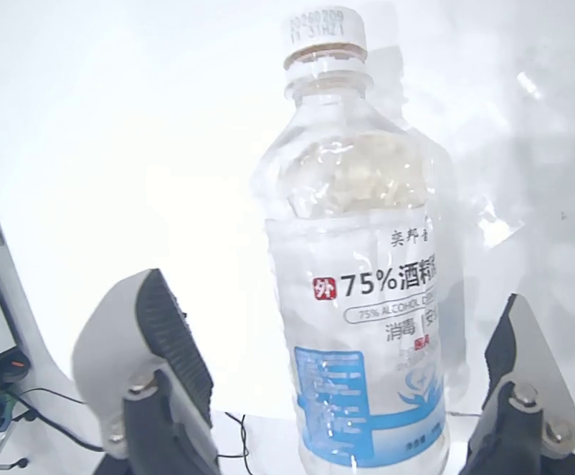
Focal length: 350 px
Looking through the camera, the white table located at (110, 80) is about 8.9 inches away.
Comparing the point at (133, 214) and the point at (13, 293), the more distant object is the point at (13, 293).
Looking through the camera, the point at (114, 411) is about 3.3 inches away.
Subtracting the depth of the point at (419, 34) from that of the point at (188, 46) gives 2.2 inches.
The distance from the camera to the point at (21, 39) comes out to 10.3 inches.
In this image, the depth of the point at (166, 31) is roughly 7.9 inches.
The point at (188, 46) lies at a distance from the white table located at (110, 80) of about 2.5 inches.
